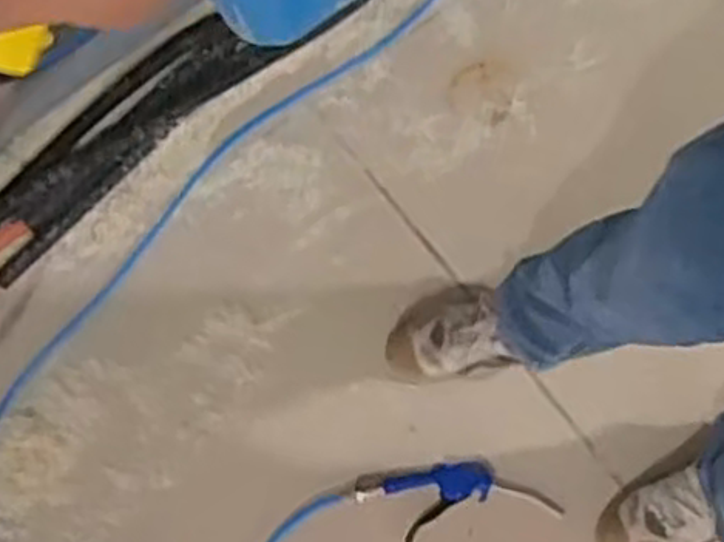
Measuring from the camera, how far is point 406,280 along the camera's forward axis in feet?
4.770

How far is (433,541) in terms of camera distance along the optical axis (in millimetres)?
1365

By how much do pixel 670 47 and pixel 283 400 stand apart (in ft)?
2.433

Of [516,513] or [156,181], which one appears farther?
[156,181]

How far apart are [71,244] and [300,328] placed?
1.109 ft

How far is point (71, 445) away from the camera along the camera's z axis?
1428mm

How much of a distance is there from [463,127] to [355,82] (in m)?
0.165

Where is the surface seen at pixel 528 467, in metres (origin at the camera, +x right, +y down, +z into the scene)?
(0.216, 0.253, 1.392)

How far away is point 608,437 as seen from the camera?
1407mm

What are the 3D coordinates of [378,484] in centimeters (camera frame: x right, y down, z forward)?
(2.3, 27.1, 137.9)

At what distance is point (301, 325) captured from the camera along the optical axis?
1.460m

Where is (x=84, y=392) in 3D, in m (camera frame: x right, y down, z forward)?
(-0.369, 0.161, 1.446)

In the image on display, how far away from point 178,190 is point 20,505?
46.6cm

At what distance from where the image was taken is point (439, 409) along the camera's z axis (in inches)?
56.04

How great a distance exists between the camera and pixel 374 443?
143.2 centimetres

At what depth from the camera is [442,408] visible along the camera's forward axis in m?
1.423

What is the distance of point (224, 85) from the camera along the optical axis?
4.978ft

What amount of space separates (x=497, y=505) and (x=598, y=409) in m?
0.190

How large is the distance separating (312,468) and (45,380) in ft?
1.220
